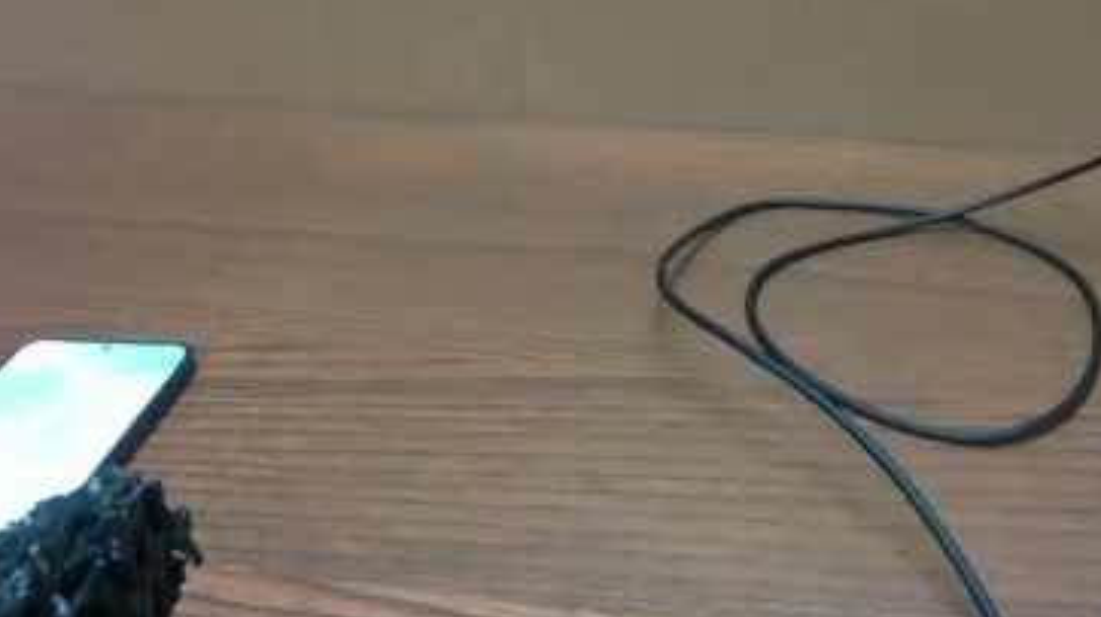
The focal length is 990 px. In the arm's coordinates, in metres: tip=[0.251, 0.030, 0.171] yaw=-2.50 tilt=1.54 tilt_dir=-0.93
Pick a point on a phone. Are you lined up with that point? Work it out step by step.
Phone: pixel (59, 414)
Going straight down, the gripper lands: below the picture
Gap right in the picture ≈ -0.227 m
Gap up in the picture ≈ 0.217 m
Picture right, in the arm's axes = (cos(yaw), sin(yaw)) = (cos(-2.50), sin(-2.50)) = (-0.801, -0.598)
Picture up, in the arm's axes = (-sin(yaw), cos(yaw)) = (0.598, -0.801)
Move = gap right × picture right + gap up × picture up = -0.227 × (-0.801, -0.598) + 0.217 × (0.598, -0.801) = (0.312, -0.038) m
Goal = tip + move = (0.251, 0.030) + (0.312, -0.038) = (0.563, -0.008) m
Distance to move = √(0.312² + (-0.038)²) = 0.314 m
Lined up (within 0.02 m)? 0.314 ≥ 0.02, so no
